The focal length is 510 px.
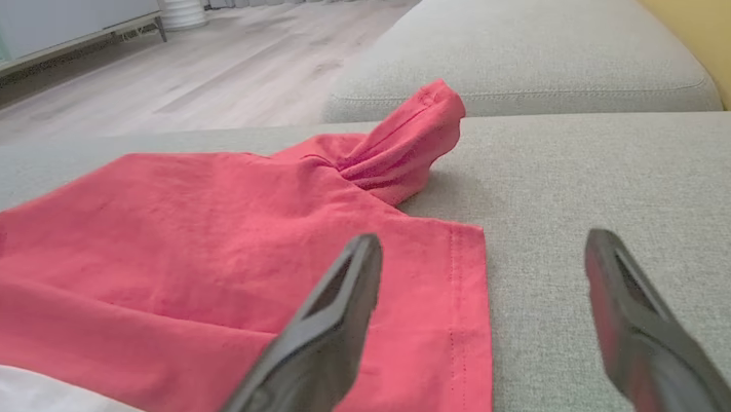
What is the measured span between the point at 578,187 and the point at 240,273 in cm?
20.7

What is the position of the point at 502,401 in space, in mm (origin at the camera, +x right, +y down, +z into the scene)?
(54, 78, 195)

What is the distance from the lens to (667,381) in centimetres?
6.4

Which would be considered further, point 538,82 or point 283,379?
point 538,82

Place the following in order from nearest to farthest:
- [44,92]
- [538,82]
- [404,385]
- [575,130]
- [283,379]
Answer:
[283,379] < [404,385] < [575,130] < [538,82] < [44,92]

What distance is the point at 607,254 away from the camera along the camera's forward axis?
8.7cm

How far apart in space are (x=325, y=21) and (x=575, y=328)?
10.822ft

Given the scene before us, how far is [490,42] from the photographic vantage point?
748 millimetres

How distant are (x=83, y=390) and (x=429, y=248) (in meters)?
0.150

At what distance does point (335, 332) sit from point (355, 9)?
12.073 ft

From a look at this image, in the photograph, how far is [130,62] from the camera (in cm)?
289.2

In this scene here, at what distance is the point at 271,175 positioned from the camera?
0.936ft

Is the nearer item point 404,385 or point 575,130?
point 404,385

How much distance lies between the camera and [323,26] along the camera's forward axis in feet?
10.314

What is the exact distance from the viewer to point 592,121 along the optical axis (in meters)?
0.417

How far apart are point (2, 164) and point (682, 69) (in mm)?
785

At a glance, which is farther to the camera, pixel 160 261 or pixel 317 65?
pixel 317 65

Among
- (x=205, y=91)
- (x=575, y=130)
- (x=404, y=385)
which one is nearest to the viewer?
(x=404, y=385)

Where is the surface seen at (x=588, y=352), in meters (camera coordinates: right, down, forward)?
(0.094, 0.063, 0.202)

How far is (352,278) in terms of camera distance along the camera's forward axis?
0.096m

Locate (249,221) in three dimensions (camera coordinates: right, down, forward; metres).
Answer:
(-0.056, 0.008, 0.269)

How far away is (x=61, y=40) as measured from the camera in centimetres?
262.4

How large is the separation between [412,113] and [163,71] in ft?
8.286
